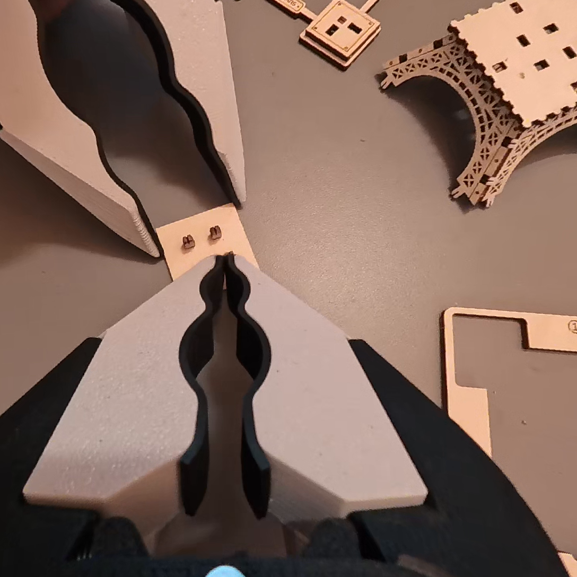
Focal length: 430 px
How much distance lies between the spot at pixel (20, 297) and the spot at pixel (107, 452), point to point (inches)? 4.4 in
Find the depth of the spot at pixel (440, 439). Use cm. 7.7 cm
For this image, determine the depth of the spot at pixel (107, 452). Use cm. 6.6 cm
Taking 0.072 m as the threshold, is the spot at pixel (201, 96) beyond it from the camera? Yes
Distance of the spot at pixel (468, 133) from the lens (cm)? 18.7 cm
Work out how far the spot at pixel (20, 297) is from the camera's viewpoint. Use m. 0.148 m
